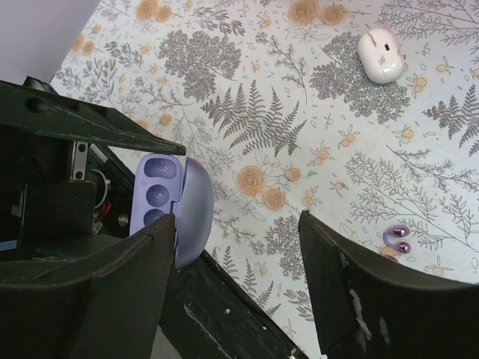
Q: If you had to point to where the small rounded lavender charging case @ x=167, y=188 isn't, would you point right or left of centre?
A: Right.
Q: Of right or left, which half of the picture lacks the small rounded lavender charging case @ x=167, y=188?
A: Right.
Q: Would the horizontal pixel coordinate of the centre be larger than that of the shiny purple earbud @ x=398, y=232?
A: No.
